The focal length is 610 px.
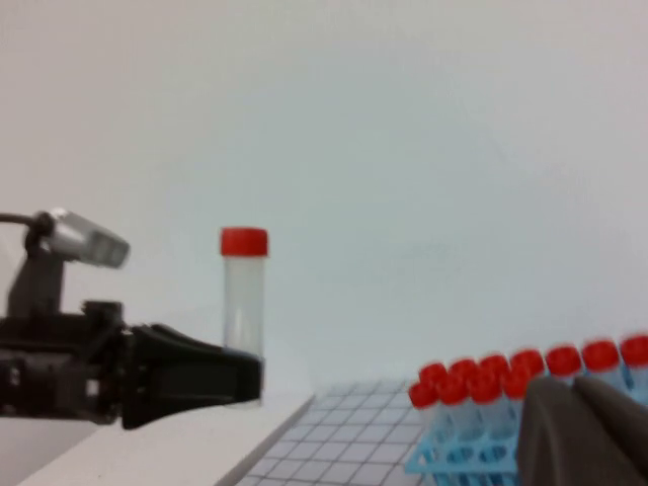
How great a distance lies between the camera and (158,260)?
1070mm

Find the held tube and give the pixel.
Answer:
(244, 294)

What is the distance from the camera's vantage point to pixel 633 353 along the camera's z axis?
18.19 inches

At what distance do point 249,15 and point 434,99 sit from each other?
27.4cm

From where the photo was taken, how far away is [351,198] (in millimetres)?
785

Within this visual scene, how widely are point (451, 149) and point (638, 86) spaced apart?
19.1 centimetres

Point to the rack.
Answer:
(451, 450)

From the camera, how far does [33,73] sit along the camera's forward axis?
1.08 metres

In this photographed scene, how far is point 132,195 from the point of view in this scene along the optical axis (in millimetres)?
1046

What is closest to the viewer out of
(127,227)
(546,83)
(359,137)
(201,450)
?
(546,83)

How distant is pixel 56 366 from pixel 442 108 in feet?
1.59

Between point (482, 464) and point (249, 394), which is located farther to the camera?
point (482, 464)

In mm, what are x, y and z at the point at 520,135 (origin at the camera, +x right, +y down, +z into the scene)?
(210, -118, 630)

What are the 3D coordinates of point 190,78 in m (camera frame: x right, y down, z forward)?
(-0.178, -0.245, 0.876)

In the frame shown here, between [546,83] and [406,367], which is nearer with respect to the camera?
[546,83]

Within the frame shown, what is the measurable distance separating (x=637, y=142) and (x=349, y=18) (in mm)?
333

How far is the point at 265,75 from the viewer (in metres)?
0.80

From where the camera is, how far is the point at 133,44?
0.92m

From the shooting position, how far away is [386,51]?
68.7cm
